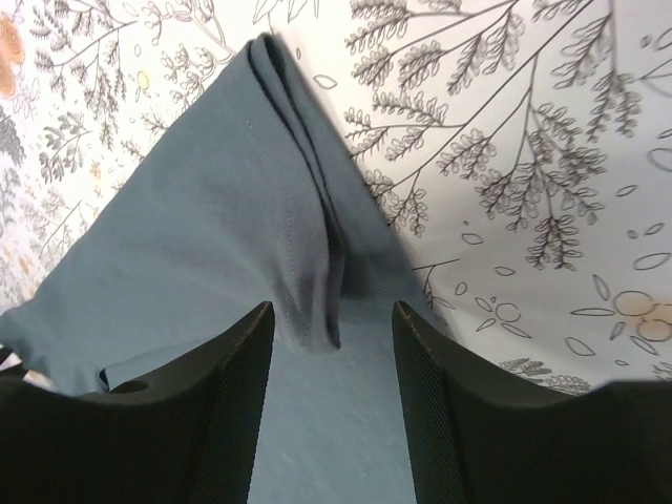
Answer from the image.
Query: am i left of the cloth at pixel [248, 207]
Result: No.
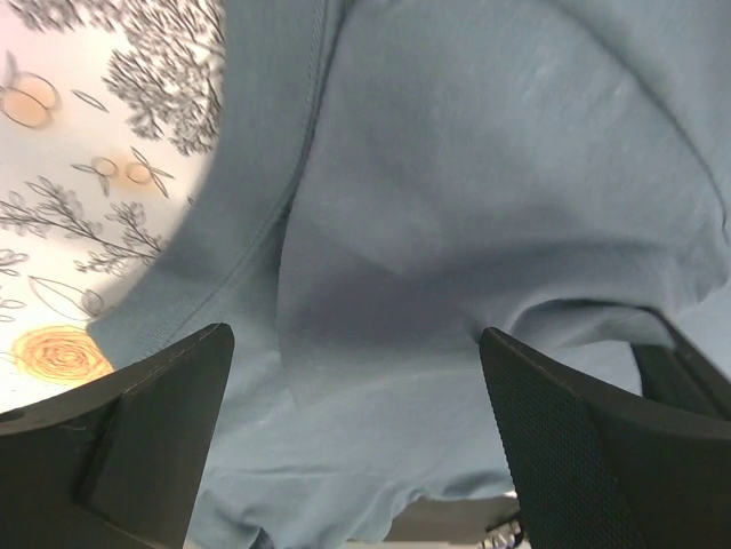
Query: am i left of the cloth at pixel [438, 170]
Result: Yes.
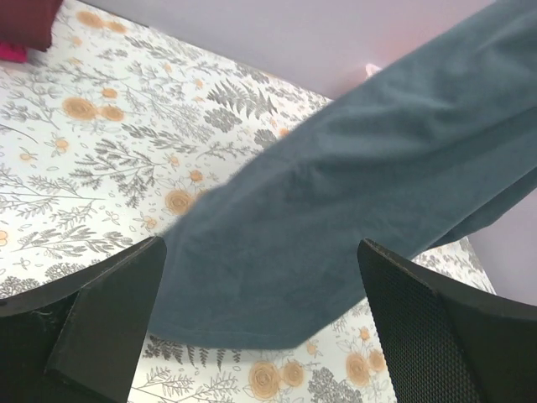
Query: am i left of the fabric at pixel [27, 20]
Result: No.
